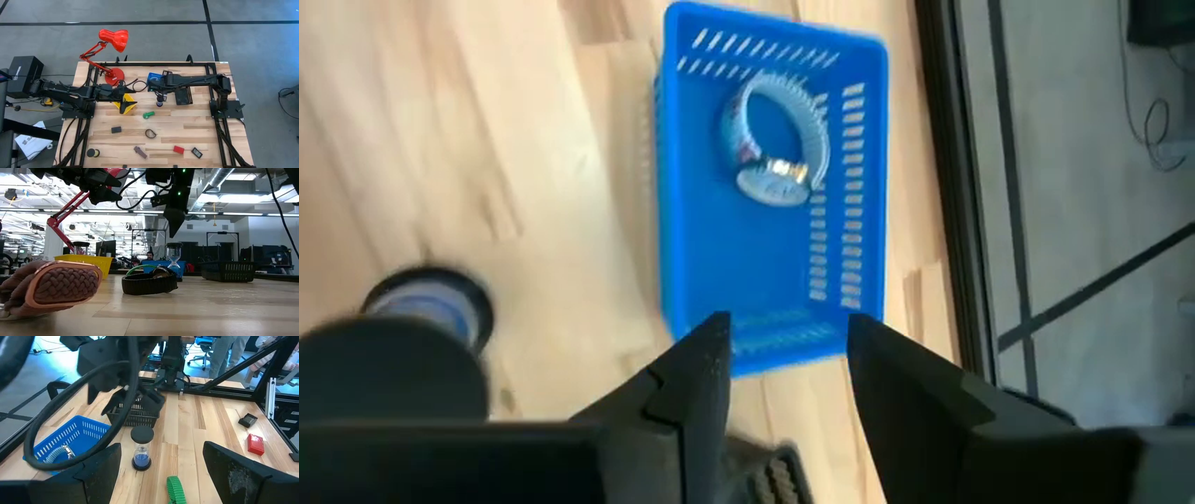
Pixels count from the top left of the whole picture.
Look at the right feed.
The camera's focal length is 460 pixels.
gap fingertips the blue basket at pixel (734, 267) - 15 centimetres
